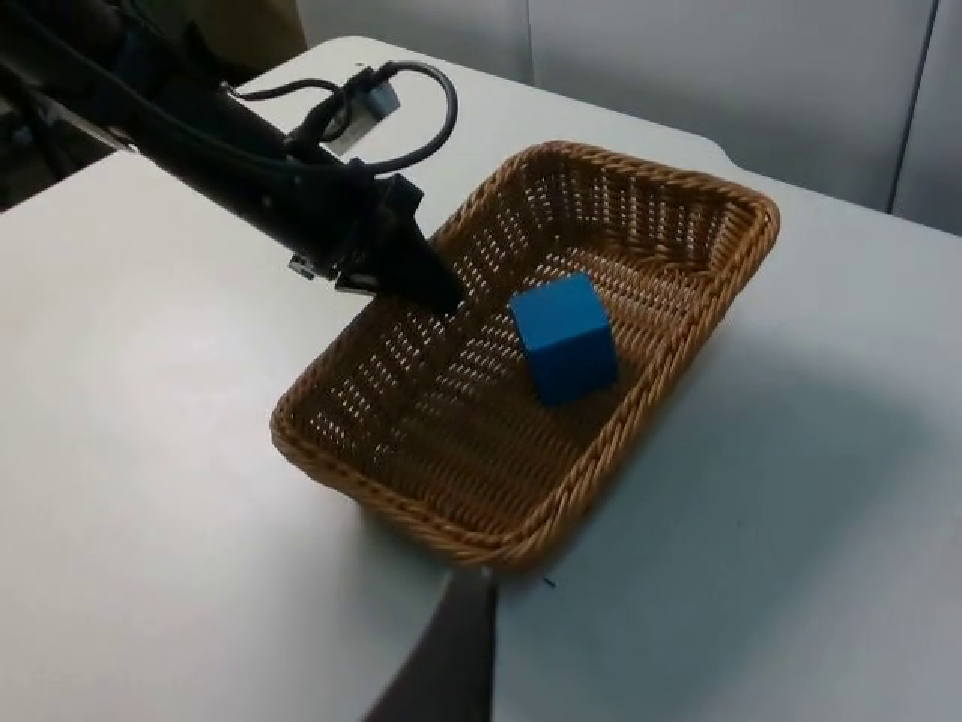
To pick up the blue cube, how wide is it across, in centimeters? 5.3 centimetres
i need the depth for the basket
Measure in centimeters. 44.2 centimetres
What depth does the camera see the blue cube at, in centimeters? 54.3 centimetres
